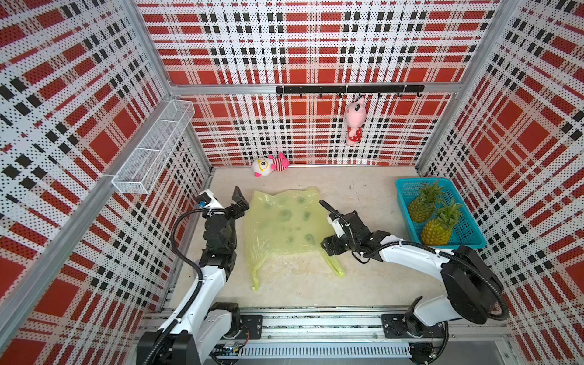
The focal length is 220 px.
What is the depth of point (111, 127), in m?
0.659
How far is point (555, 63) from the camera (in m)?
0.596
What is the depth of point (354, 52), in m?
0.825
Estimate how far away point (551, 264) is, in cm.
61.1
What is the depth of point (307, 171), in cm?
122.8
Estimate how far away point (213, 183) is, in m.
1.185
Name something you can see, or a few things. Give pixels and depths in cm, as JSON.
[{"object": "pink hanging plush toy", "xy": [354, 113], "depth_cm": 92.3}, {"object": "white wire mesh shelf", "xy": [138, 173], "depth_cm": 70.2}, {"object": "black hook rail", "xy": [320, 90], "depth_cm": 89.9}, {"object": "white pink plush bird", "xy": [262, 167], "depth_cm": 114.2}]
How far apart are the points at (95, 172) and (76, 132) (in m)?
0.107
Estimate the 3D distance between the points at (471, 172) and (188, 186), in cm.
126.0
